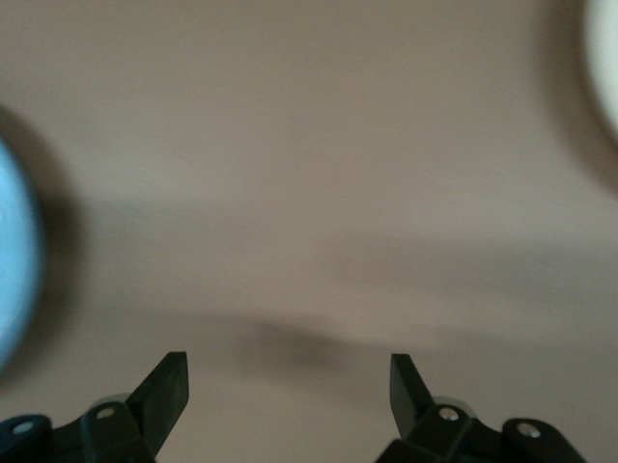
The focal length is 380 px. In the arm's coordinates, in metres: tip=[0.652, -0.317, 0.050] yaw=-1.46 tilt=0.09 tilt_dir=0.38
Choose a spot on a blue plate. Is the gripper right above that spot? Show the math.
Blue plate: at (11, 281)
Spot straight below the gripper: (297, 341)
Gap right in the image ~ -0.163 m
Gap up in the image ~ 0.039 m
Image right, in the arm's axes = (cos(yaw), sin(yaw)) = (cos(-1.46), sin(-1.46)) = (0.111, -0.994)
Image up, in the arm's axes = (-sin(yaw), cos(yaw)) = (0.994, 0.111)
Move = gap right * image right + gap up * image up = -0.163 * (0.111, -0.994) + 0.039 * (0.994, 0.111) = (0.021, 0.166) m
Target = tip + move = (0.652, -0.317) + (0.021, 0.166) = (0.673, -0.151) m
Distance to move = sqrt(0.021**2 + 0.166**2) = 0.167 m
Lined up (within 0.02 m)? 0.167 >= 0.02, so no
